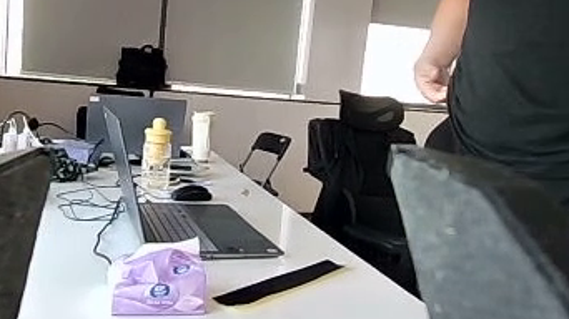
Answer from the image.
Using screen coordinates where y increases downward, is the dy needed to move a cursor from the mouse @ [188, 191] to the purple packet @ [158, 279] positive or negative? positive
If this photo were rotated 360 degrees, which side would the mouse @ [188, 191] be on, right or left? left
